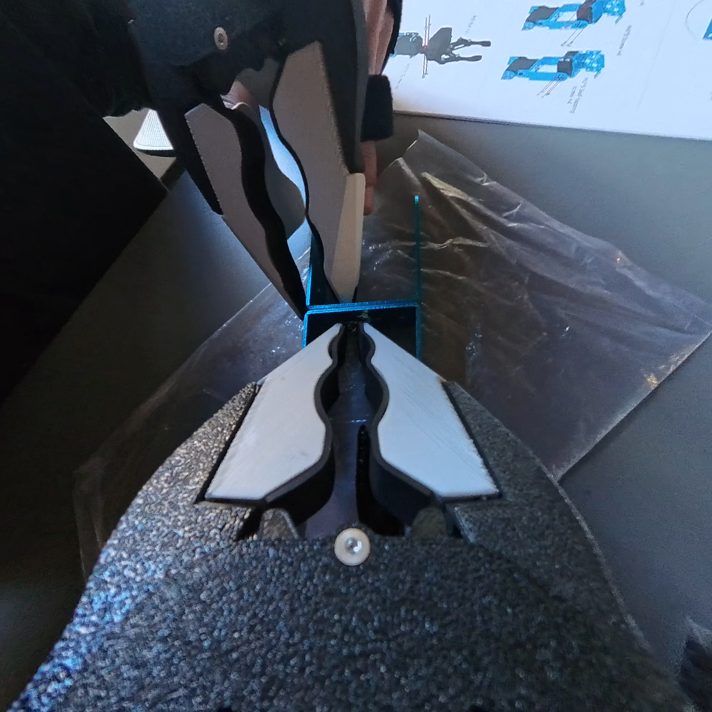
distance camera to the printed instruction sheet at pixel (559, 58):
180 mm
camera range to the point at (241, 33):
106 mm
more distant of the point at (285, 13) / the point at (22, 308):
the point at (22, 308)
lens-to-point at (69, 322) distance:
222 mm
